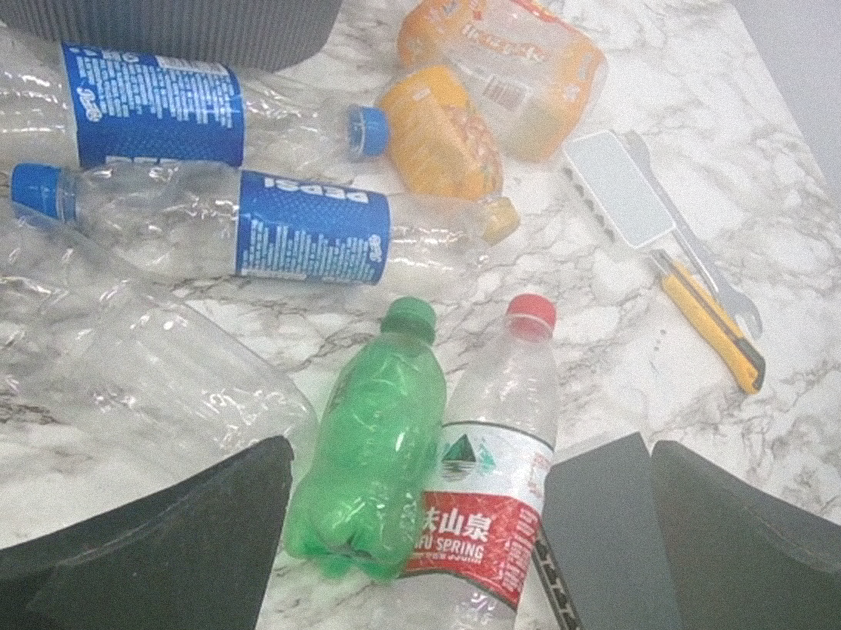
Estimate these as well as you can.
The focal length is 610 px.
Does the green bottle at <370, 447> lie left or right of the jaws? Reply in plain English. Left.
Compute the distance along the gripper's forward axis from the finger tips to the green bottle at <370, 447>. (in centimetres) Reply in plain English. 7.2cm in the pointing direction.
